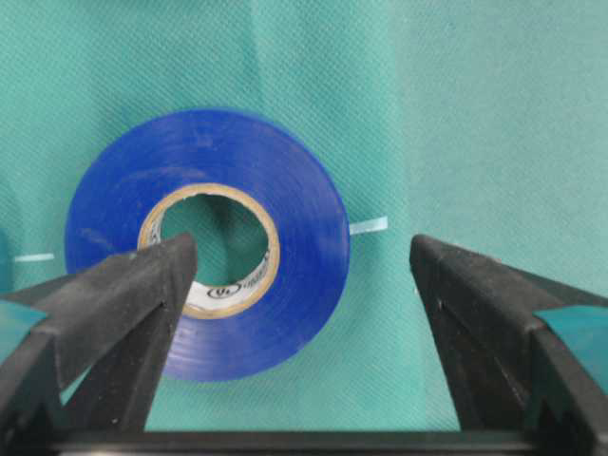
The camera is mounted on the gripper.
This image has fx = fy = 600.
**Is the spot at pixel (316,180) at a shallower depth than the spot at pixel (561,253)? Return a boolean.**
True

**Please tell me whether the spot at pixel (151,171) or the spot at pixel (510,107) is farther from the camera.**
The spot at pixel (510,107)

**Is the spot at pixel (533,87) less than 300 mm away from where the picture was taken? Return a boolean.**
True

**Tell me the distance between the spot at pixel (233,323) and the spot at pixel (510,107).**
105 mm

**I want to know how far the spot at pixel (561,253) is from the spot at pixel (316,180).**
92 mm

